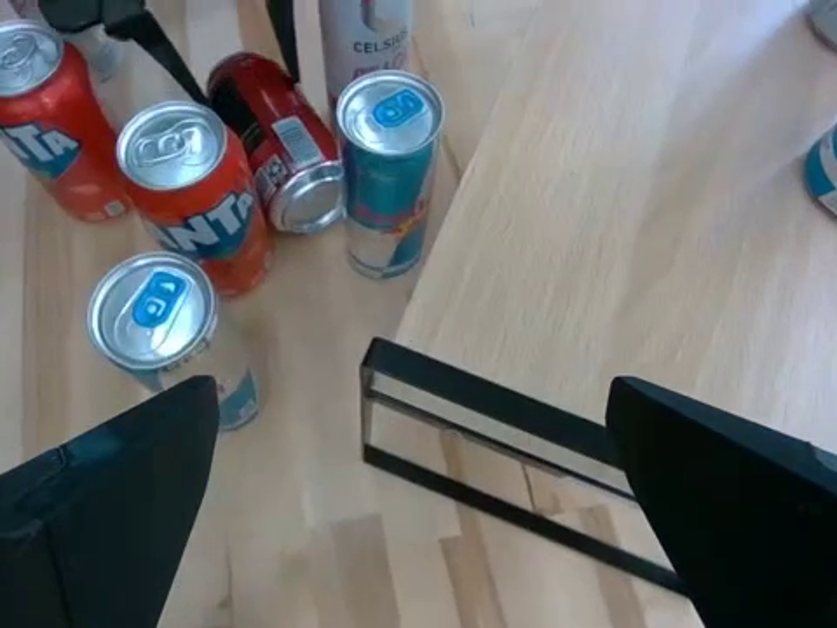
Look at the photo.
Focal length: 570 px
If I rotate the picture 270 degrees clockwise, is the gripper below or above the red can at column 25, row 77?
Above.
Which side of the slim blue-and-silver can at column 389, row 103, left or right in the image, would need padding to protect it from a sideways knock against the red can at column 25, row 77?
Left.
